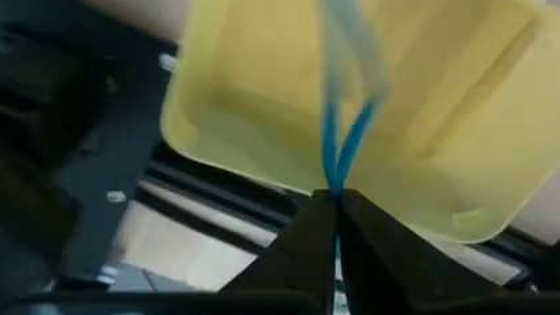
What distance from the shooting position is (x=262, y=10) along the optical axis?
234 millimetres

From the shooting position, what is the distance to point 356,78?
256 mm

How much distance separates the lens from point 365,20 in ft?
0.770

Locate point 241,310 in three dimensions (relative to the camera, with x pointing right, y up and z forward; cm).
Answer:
(-0.3, -1.2, 3.6)

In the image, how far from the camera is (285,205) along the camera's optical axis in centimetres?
31.1

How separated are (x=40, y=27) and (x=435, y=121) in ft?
0.758

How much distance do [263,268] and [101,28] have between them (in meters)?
0.203

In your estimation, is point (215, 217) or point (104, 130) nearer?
point (104, 130)

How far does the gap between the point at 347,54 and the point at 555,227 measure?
0.216 m

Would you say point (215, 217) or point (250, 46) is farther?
point (215, 217)

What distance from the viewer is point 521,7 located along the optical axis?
0.224m

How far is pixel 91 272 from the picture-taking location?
1.152 ft

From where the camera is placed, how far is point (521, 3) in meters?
0.222

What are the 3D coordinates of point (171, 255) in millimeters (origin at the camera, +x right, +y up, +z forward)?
(-86, -78, 355)

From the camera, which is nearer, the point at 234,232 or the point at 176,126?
the point at 176,126

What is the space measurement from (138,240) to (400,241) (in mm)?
306

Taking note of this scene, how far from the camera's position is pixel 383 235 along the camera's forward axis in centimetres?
7.9

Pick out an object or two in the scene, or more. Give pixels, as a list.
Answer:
- blue rubber band (341,90)
